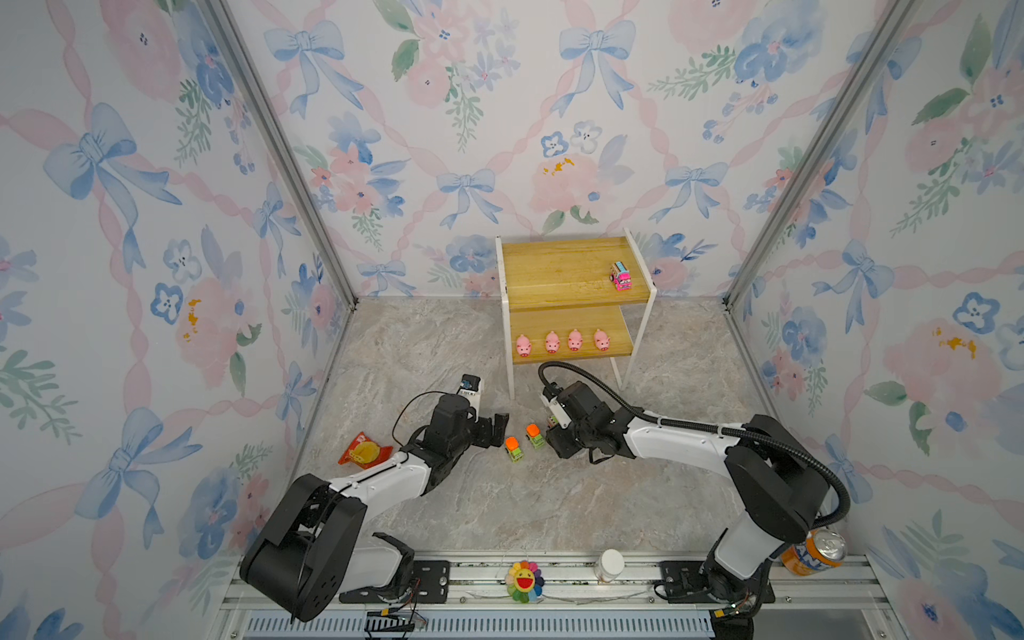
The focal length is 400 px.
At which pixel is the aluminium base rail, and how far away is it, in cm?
(774, 600), 73.2 cm
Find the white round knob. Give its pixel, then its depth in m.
(610, 564), 0.708 m
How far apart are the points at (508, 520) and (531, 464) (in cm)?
12.9
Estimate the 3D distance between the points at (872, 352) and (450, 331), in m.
0.961
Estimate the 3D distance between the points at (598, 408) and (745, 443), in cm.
25.7
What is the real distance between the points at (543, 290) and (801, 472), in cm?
49.5
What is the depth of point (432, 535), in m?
0.813
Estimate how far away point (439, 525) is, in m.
0.826
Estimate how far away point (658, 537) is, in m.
0.808
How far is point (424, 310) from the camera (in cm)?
119.6
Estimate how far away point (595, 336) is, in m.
0.908
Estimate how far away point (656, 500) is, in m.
0.856
